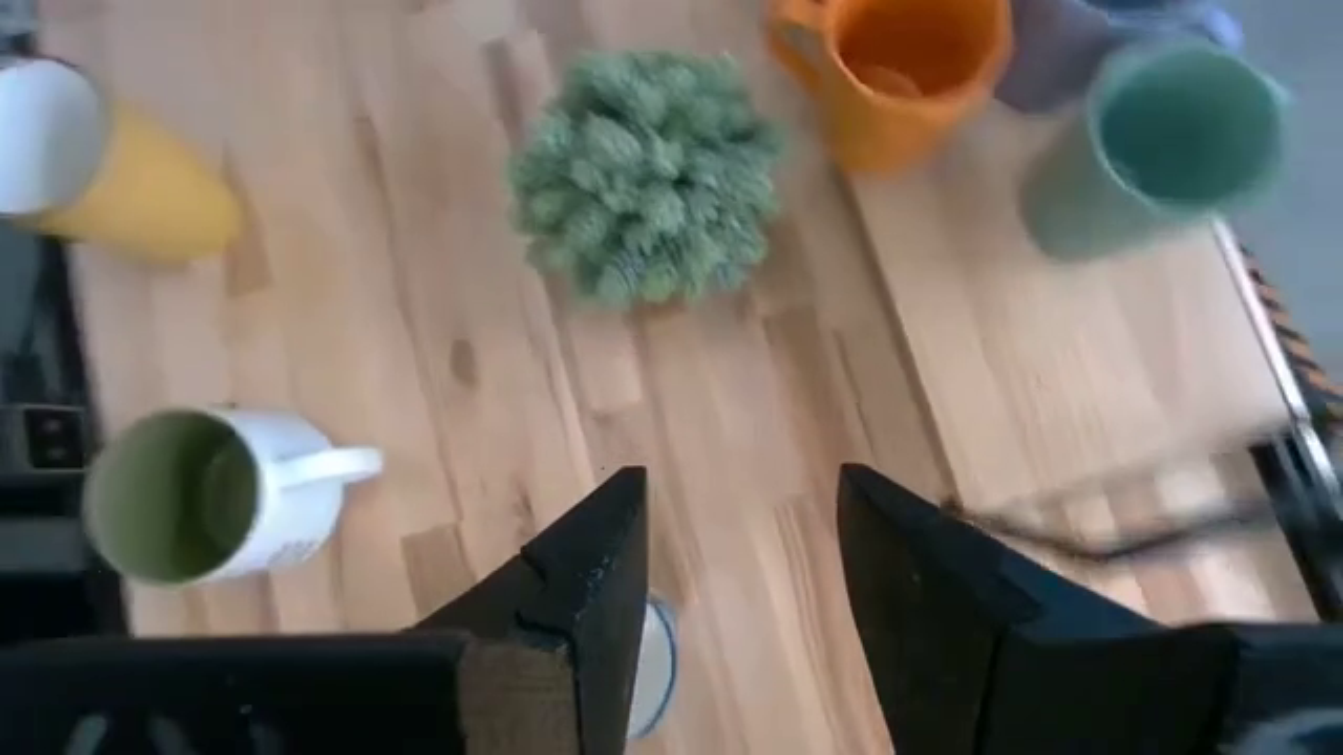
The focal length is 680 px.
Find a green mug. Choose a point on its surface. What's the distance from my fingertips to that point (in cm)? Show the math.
Where the fingertips would meet: pixel (748, 494), depth ≈ 10.9 cm
Green mug: pixel (1167, 149), depth ≈ 35.5 cm
Forward = object depth - fingertip depth = 35.5 - 10.9 = 24.6 cm
Right of the fingertips ≈ 24.5 cm
Down from the fingertips ≈ -13.9 cm
Straight-line distance = sqrt(forward^2 + right^2 + down^2) = sqrt(24.6^2 + 24.5^2 + (-13.9)^2) = 37.4 cm
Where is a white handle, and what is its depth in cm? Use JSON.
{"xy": [343, 464], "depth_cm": 37.5}
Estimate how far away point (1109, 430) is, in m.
0.392
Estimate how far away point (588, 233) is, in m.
0.340
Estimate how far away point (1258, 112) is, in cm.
31.0
